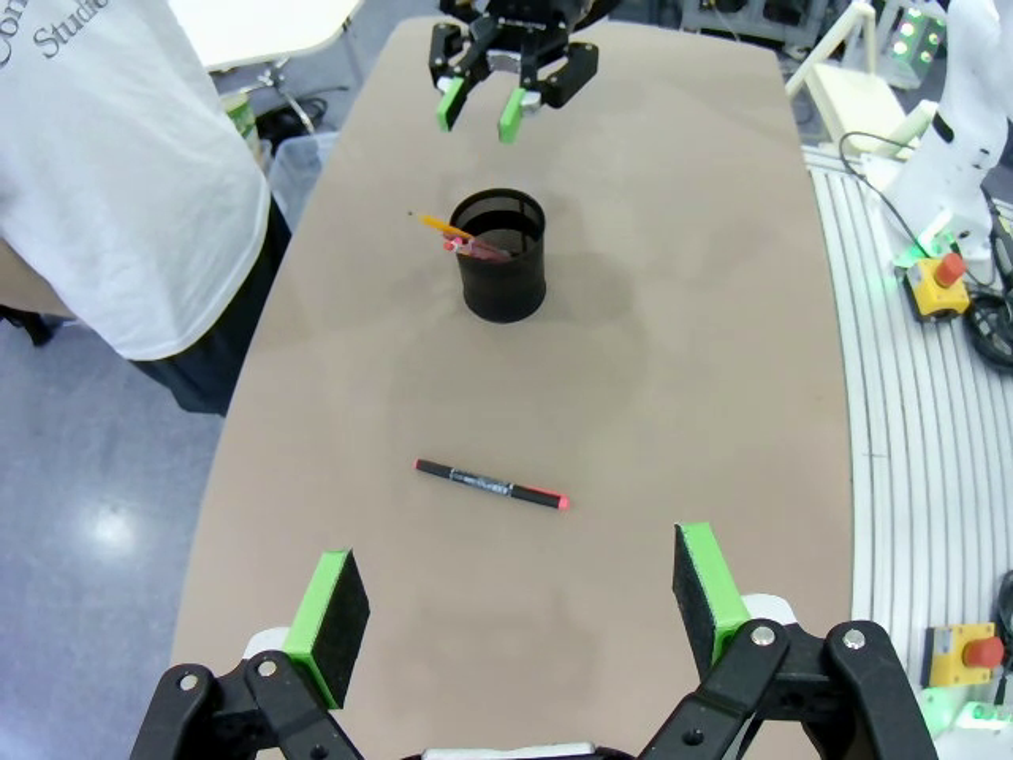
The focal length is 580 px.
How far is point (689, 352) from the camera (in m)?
0.527
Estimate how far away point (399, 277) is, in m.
0.579
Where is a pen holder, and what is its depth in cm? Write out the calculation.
Position in the image: (504, 292)
Edge pixels: (492, 190), (515, 320)
Span in pixels = sqrt((515 - 492)^2 + (320 - 190)^2) = 132 px
Physical span: about 12.4 cm
Distance = focal length * physical span / span in pixels = 580 * 12.4 / 132 = 54.5 cm
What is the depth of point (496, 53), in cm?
40.1
